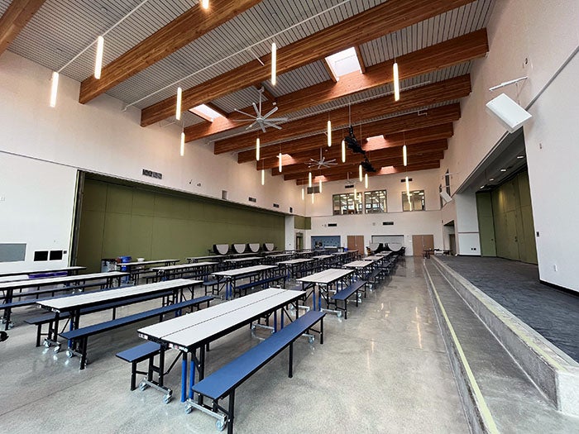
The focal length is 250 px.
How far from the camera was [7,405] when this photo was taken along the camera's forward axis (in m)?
1.87

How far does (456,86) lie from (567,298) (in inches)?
247

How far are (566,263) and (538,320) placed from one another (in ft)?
5.50

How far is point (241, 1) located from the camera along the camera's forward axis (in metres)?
3.83

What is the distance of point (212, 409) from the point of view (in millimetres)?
1758

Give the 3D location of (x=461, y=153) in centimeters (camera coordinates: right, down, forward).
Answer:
(605, -224, 862)

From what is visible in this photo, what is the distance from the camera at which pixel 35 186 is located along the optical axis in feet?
19.1

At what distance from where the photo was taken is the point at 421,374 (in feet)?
7.55

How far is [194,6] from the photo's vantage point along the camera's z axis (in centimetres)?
438

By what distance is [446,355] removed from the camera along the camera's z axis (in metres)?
2.69

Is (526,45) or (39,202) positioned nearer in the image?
(526,45)

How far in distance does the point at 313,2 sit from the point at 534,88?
149 inches

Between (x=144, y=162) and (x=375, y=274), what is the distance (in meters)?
8.30

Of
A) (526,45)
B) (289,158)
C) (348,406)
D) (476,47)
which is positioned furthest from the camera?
(289,158)

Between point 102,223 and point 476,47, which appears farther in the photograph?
point 102,223

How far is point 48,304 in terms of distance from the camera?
8.43 ft

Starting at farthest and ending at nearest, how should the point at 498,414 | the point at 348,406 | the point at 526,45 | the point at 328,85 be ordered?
the point at 328,85 > the point at 526,45 > the point at 348,406 > the point at 498,414

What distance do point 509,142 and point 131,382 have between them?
712cm

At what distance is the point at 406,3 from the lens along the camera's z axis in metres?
4.19

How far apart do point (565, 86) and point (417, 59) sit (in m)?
3.41

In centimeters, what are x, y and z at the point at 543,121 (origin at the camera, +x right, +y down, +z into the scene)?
(360, -136, 349)

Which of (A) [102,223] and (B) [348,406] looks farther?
(A) [102,223]

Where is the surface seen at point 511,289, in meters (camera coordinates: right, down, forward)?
(3.30, 1.08, 3.65)
